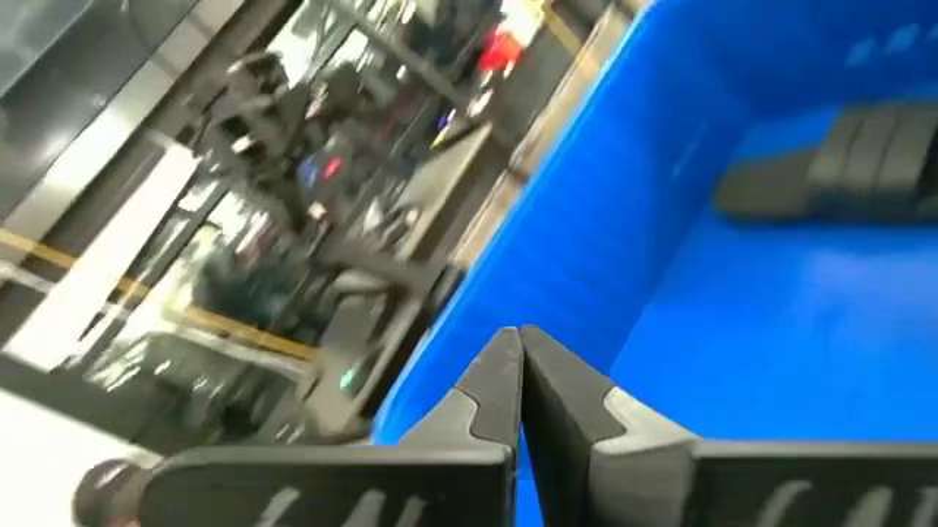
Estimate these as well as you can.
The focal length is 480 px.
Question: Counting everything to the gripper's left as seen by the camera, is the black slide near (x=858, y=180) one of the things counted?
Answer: No

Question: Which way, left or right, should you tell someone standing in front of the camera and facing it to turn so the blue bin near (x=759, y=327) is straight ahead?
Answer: Left

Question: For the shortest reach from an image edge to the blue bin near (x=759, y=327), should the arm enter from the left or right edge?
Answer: Right

